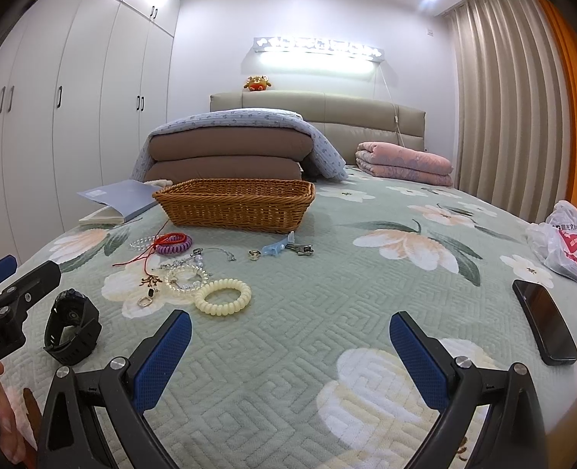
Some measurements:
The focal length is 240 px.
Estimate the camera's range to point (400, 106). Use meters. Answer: ~1.717 meters
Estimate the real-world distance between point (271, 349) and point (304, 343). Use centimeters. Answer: ~2.7 centimeters
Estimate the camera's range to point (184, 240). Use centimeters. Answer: ~32.4 centimeters
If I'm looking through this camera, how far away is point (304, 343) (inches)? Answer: ~6.7 inches
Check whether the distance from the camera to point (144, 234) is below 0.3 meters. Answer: no
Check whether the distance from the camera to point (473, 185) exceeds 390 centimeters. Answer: no
